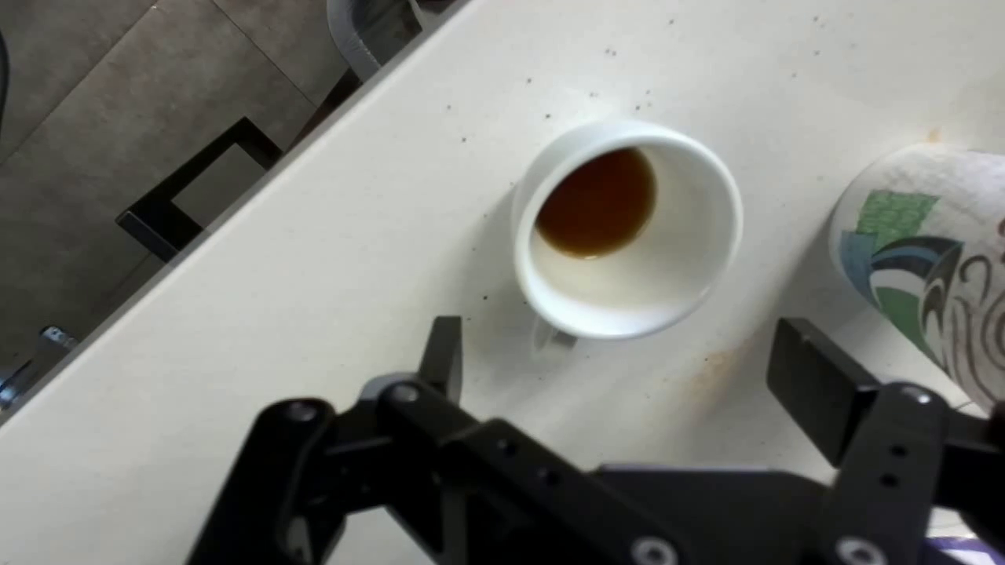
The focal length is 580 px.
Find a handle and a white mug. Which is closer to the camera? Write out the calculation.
Handle: pixel (553, 342), depth ≈ 22.7 cm
White mug: pixel (612, 297), depth ≈ 18.2 cm
Compare the depths: 18.2 < 22.7
Answer: white mug
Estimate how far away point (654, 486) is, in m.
0.092
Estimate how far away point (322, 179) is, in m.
0.184
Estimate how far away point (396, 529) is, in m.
0.265
